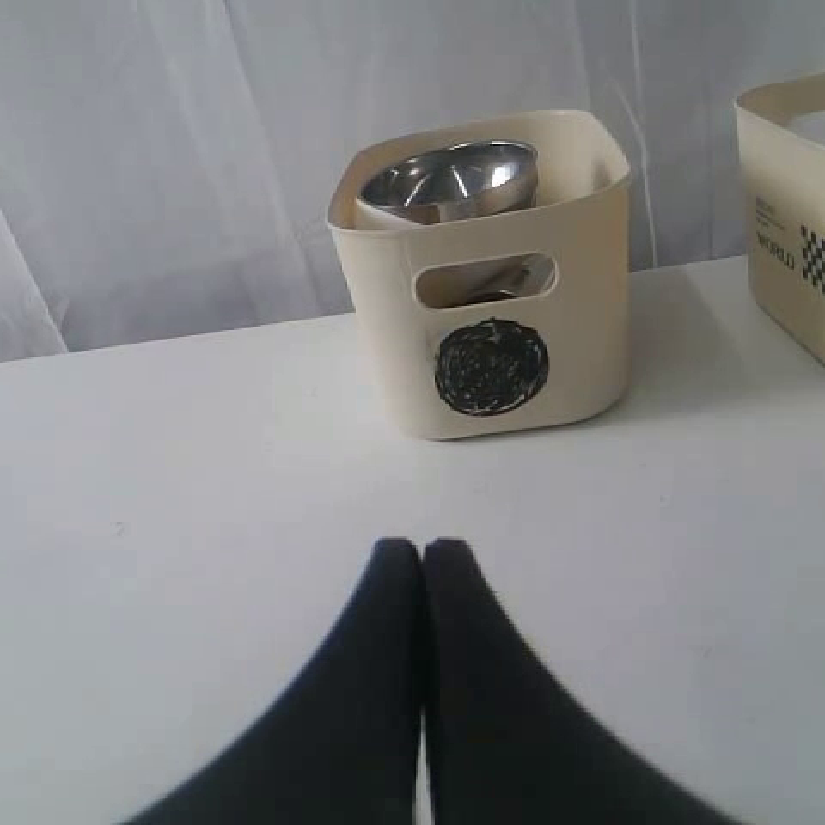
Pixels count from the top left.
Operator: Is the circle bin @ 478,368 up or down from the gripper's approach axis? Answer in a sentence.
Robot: In gripper coordinates, pointing straight at the circle bin @ 478,368 requires the gripper to move down.
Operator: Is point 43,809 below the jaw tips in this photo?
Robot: Yes.
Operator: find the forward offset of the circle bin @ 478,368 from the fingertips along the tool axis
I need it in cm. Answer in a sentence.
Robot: Projected onto the approach axis, the distance from the fingertips to the circle bin @ 478,368 comes to 35.7 centimetres.
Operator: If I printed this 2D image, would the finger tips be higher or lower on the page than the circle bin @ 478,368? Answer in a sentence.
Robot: In the 2D image, the finger tips appear lower than the circle bin @ 478,368.
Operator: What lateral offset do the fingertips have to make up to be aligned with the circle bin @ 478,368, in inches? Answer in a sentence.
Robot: The off-center distance of the circle bin @ 478,368 from the gripper centerline is 1.5 inches right.
